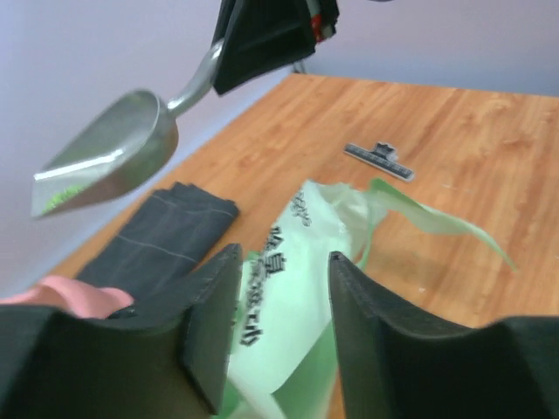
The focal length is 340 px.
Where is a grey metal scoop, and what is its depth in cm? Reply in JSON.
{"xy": [131, 140], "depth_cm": 29.0}
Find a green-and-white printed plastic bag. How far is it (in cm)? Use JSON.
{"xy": [282, 361], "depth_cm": 24.5}
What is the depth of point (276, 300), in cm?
26.9
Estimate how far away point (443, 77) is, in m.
0.747
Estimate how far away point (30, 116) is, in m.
0.545
